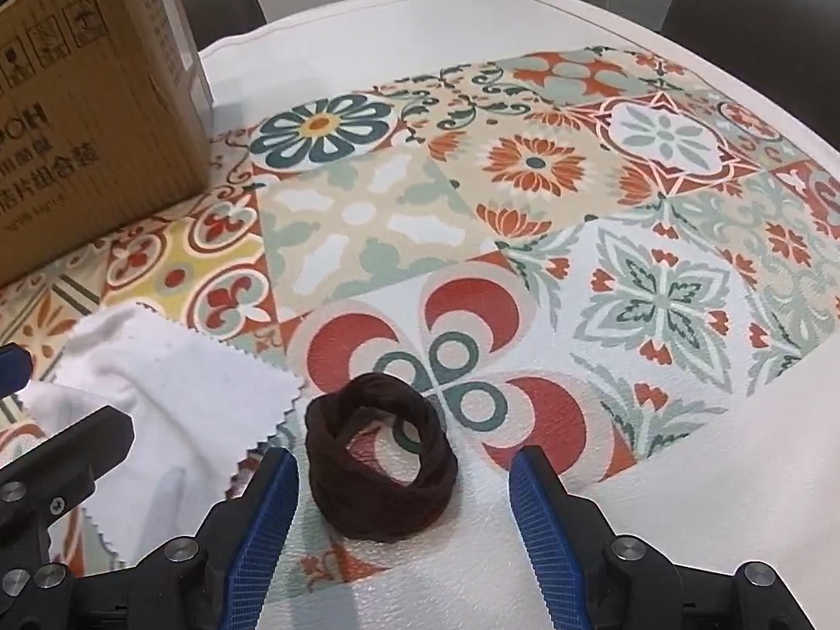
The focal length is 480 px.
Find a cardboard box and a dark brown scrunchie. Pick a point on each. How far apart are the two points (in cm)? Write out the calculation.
Cardboard box: at (63, 119), depth ~ 17.6 cm
Dark brown scrunchie: at (358, 498), depth ~ 12.2 cm
Difference across the image ~ 21.9 cm
Depth difference = 17.6 - 12.2 = 5.4 cm
Total distance = sqrt(difference across the image**2 + depth difference**2) = sqrt(21.9**2 + 5.4**2) = 22.6 cm
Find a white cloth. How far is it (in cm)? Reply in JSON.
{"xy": [200, 400], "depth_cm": 15.6}
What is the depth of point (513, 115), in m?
0.252
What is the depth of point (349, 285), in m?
0.184
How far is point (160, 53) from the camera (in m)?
0.185
